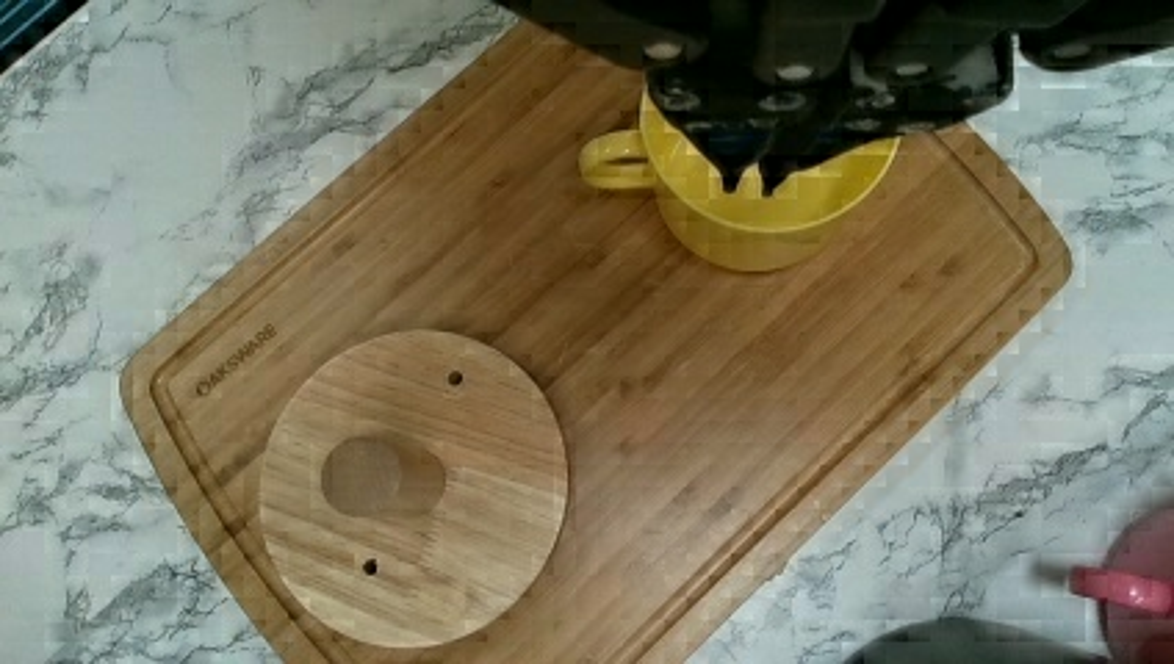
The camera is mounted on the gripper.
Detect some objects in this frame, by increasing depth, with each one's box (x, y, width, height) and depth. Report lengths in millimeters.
round wooden lid: [260, 332, 308, 315], 343 mm
yellow mug: [579, 94, 321, 177], 350 mm
wooden cutting board: [122, 28, 947, 636], 407 mm

